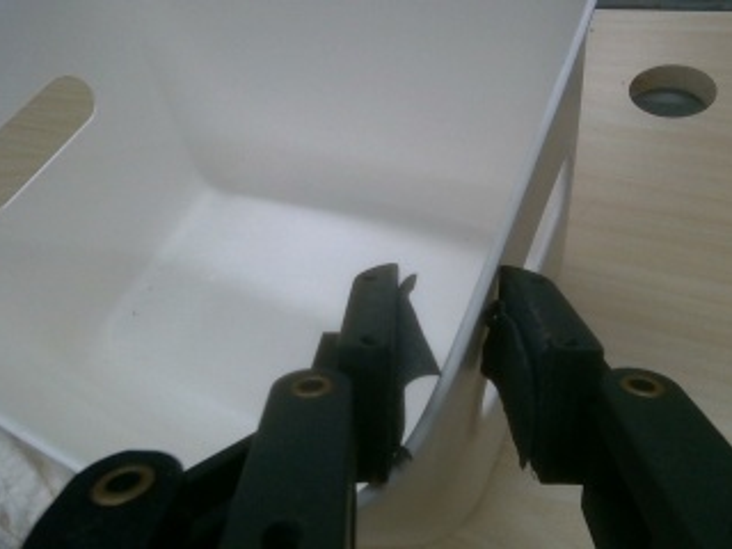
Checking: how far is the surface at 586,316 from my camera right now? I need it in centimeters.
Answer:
approx. 23.3 centimeters
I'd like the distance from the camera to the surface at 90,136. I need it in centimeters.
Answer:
approx. 27.2 centimeters
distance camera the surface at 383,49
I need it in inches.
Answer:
approx. 9.0 inches
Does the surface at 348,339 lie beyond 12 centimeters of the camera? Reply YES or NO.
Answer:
NO
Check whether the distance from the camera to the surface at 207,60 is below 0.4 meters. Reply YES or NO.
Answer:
YES
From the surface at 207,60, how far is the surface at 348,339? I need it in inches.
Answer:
approx. 10.0 inches
